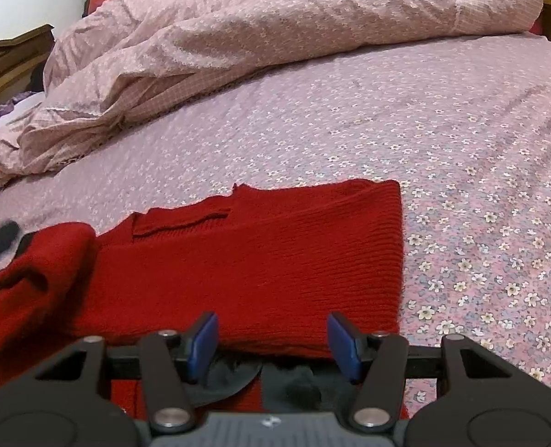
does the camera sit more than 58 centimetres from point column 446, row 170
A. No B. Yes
A
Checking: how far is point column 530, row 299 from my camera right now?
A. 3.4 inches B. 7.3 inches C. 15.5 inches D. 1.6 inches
B
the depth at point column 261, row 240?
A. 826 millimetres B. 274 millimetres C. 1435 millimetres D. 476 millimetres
B
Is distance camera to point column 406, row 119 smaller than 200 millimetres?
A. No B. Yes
A
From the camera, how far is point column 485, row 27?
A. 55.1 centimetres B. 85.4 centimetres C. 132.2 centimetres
A
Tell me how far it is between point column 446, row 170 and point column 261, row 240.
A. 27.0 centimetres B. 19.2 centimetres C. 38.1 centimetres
B
